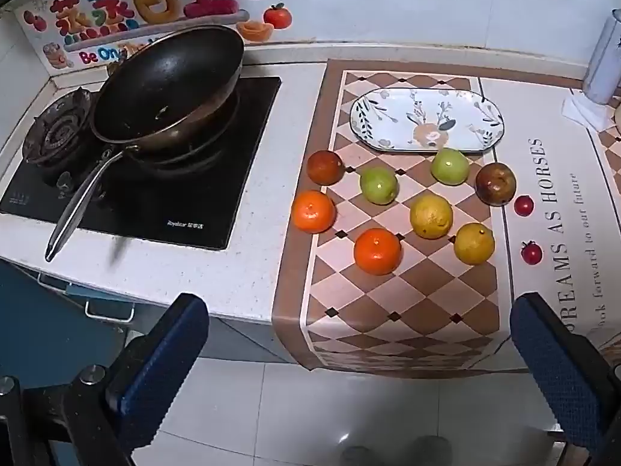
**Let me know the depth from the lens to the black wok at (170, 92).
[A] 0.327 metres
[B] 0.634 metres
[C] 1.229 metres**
[B] 0.634 metres

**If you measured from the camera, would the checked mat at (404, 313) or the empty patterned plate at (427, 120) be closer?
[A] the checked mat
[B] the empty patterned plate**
[A] the checked mat

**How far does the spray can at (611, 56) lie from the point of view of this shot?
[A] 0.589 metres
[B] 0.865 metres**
[A] 0.589 metres

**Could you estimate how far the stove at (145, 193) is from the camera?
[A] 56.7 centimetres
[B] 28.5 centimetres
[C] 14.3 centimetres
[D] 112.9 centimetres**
[A] 56.7 centimetres

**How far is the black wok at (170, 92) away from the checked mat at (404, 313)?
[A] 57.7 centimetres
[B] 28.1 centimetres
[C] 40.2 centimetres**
[A] 57.7 centimetres

